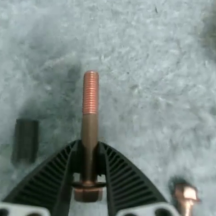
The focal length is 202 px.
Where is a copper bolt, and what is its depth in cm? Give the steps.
Position in the image: (89, 105)
Endpoints: (89, 70), (89, 201)
Size in pixels = 201 − 70 = 131 px
Actual size ≈ 8.3 cm
Distance = focal length × actual size / size in pixels = 202 × 8.3 / 131 = 12.8 cm
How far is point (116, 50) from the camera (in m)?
0.189
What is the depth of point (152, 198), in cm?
8.1
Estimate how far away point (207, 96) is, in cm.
16.8
